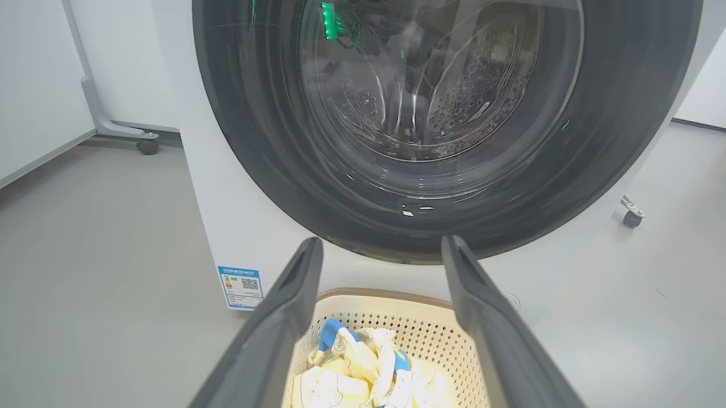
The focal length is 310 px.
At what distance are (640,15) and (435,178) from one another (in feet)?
0.804

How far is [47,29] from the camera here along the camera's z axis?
0.743 metres

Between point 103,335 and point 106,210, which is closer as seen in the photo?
point 103,335

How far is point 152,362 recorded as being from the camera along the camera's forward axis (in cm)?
48.5

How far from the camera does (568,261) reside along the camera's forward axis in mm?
447

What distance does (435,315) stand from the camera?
1.536 ft

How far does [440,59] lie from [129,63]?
3.124 feet

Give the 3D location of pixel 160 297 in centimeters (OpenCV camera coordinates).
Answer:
(-37.1, 17.2, 57.7)

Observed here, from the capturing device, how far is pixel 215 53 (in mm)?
276

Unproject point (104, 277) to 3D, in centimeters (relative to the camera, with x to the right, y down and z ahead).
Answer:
(-49.7, 14.1, 60.1)

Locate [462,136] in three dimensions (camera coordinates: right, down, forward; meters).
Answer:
(0.124, -0.084, 0.382)

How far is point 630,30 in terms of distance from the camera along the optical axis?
24.7 centimetres

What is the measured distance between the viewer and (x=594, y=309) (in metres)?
0.640

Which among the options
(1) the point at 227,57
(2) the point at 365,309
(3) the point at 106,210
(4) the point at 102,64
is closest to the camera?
(1) the point at 227,57

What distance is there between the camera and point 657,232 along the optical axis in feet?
2.972

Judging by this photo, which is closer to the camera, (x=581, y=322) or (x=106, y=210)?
(x=581, y=322)

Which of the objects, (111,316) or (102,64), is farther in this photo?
(102,64)

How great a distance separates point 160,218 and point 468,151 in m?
0.725

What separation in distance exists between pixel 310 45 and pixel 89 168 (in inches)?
37.92

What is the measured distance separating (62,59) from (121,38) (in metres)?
0.164

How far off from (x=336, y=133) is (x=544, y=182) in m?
0.241

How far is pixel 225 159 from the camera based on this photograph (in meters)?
0.364

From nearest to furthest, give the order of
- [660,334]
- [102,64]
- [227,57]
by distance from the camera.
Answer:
[227,57]
[660,334]
[102,64]
